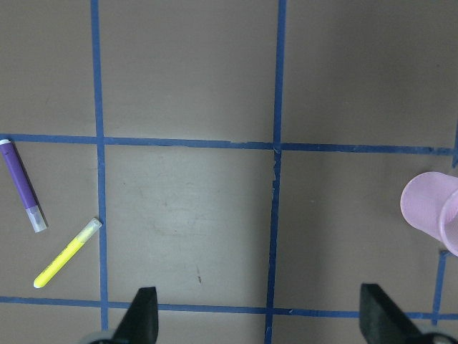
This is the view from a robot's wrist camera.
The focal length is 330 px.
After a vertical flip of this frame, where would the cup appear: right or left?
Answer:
right
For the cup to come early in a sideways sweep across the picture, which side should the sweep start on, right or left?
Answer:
right
